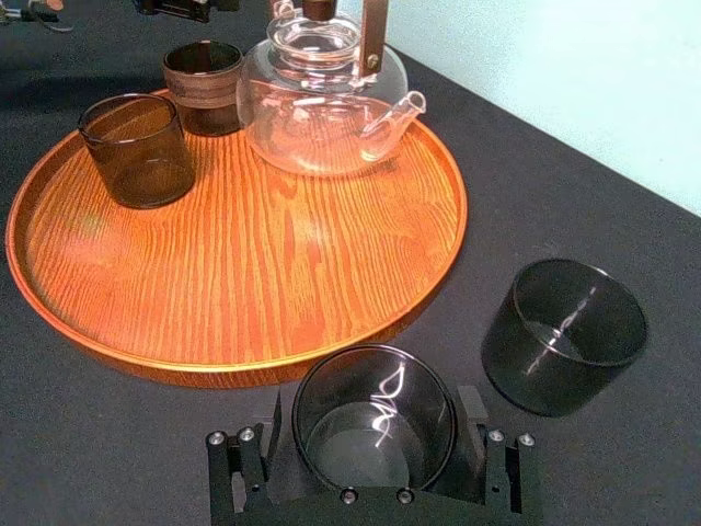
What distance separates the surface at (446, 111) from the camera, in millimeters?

441 millimeters

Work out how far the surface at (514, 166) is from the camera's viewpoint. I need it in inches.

15.0 inches

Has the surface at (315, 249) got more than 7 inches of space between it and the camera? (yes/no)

yes

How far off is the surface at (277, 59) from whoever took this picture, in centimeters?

31.9 centimeters

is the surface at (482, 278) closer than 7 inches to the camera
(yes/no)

no

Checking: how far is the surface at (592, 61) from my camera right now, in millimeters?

367 millimeters

